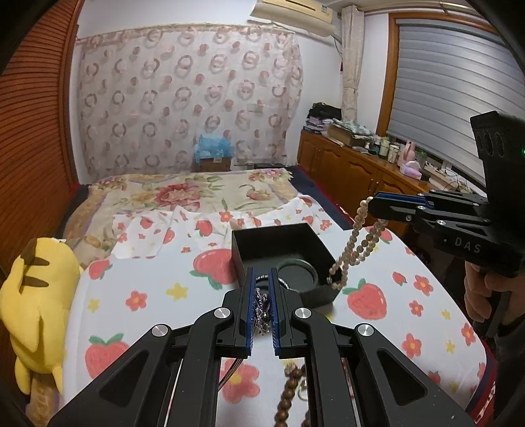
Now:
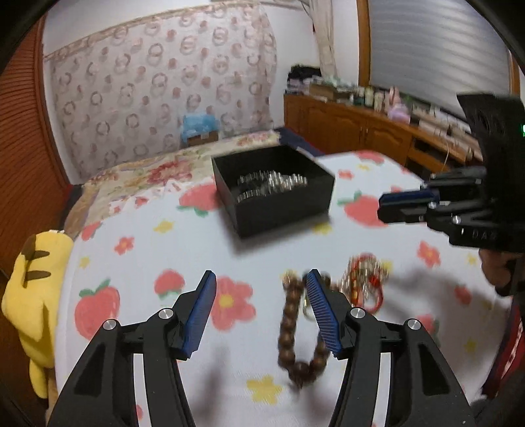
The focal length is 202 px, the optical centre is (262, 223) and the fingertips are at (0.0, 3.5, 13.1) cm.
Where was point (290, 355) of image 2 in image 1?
[284, 425]
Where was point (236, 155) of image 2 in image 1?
[254, 230]
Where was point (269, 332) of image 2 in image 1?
[269, 409]
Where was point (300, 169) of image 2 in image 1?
[310, 252]
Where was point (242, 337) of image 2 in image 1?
[246, 410]
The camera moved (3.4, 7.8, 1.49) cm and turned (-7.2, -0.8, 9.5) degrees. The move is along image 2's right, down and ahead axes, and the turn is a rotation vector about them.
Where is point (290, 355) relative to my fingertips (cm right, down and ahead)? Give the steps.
In image 1: (284, 425)
Lens distortion: too large to triangulate
Depth by eye ≈ 13.1 cm
Right of the camera ≈ 2.2 cm
Down from the camera ≈ 10.2 cm
Offset = (right, down, depth) − fingertips = (2.2, 10.2, 13.1) − (0.0, 3.5, 13.1) = (2.2, 6.7, 0.0) cm
If I closed now, would that point be between the fingertips? no
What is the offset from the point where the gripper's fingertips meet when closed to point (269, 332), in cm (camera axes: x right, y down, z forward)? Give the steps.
In image 1: (269, 409)
Lens distortion: too large to triangulate
Depth by eye ≈ 15.5 cm
Right of the camera ≈ 0.6 cm
Down from the camera ≈ 9.3 cm
Offset = (right, down, depth) − fingertips = (0.6, 9.3, 15.5) − (0.0, 3.5, 13.1) = (0.6, 5.8, 2.4) cm
If I closed now, would that point be between the fingertips? no
